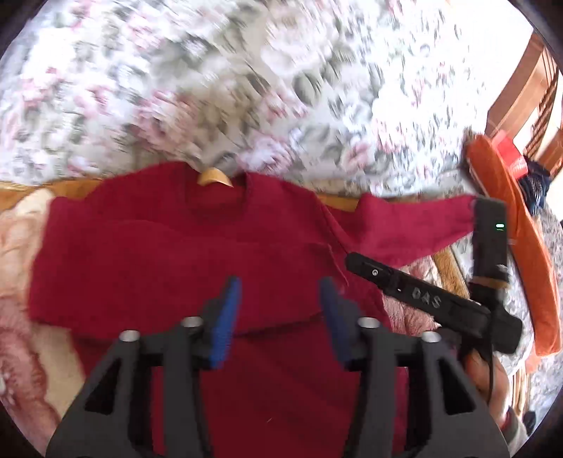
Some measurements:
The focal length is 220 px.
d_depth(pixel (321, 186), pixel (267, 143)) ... 8.8 centimetres.
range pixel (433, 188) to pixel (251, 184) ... 45.4 centimetres.
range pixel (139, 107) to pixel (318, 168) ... 31.8 centimetres.
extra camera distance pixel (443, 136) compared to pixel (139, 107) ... 19.4 centimetres.
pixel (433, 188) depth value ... 44.3 centimetres.
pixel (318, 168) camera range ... 38.1 centimetres.
